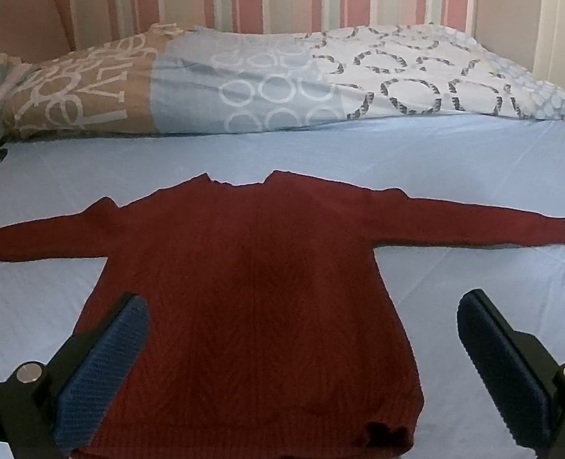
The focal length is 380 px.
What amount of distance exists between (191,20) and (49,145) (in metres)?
1.066

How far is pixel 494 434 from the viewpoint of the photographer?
312 millimetres

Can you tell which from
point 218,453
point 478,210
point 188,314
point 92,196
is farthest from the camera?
point 92,196

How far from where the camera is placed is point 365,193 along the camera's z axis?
2.223ft

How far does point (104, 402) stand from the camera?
84 millimetres

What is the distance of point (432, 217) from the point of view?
0.613 m

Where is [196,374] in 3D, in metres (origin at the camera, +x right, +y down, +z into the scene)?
(-0.098, 0.167, 0.399)

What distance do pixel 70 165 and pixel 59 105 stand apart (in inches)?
9.07

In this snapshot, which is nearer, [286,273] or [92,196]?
[286,273]

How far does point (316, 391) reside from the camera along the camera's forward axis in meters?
0.371

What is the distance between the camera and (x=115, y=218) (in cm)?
64.9

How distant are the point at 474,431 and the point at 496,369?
331 millimetres

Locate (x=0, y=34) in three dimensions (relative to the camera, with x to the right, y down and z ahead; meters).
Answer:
(-1.270, -0.810, 1.136)

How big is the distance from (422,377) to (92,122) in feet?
3.273

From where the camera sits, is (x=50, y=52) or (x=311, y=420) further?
(x=50, y=52)

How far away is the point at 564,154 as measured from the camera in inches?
30.57

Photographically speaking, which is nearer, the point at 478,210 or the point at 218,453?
the point at 218,453

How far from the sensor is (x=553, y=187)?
0.667 meters

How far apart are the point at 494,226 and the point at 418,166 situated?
0.240 meters

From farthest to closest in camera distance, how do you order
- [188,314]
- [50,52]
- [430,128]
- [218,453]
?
[50,52]
[430,128]
[188,314]
[218,453]

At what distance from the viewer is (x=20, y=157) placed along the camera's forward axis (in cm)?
90.0

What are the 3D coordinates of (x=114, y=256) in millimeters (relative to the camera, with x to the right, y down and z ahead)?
(-270, 49, 562)

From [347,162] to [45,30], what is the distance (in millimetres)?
1725
